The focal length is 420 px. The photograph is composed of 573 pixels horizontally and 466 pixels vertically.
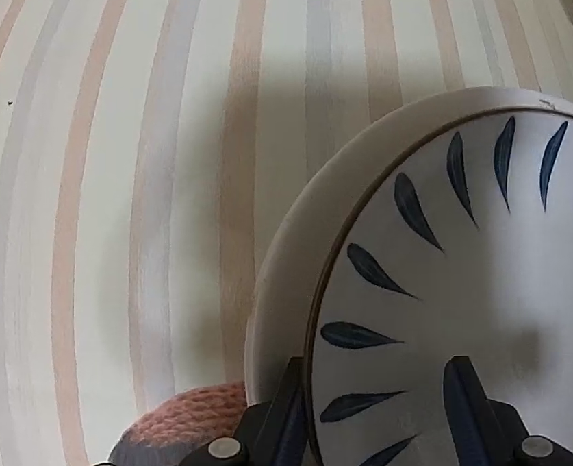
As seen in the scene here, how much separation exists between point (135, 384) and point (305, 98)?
0.456 ft

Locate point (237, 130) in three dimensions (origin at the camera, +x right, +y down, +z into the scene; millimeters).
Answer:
(-22, -43, 176)

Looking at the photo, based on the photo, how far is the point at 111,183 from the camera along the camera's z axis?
171 millimetres

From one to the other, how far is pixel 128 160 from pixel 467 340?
155mm

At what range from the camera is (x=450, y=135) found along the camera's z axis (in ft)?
0.41

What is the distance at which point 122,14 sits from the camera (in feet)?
0.63

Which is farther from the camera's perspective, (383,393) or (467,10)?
(467,10)

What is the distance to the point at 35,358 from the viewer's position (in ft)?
0.51

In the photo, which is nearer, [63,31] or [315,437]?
[315,437]

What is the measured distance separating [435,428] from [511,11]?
225 millimetres

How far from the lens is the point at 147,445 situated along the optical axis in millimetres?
147

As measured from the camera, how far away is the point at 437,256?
0.13 metres

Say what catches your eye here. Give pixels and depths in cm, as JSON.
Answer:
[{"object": "striped table", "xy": [100, 134], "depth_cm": 17.6}]

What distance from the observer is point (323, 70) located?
0.18 meters

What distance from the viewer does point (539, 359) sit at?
135 millimetres

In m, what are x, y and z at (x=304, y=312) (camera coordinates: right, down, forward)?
(0.005, 0.021, 0.111)

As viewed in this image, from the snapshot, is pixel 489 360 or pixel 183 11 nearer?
pixel 489 360

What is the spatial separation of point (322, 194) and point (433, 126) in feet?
0.14
